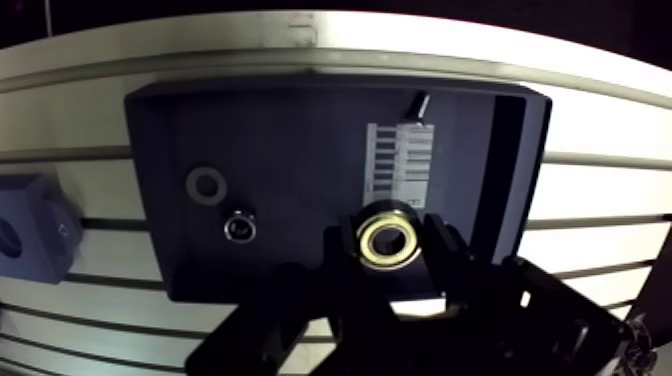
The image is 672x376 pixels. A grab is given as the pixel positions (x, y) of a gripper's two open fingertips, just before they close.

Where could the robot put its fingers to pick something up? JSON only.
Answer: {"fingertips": [[209, 209], [275, 230]]}

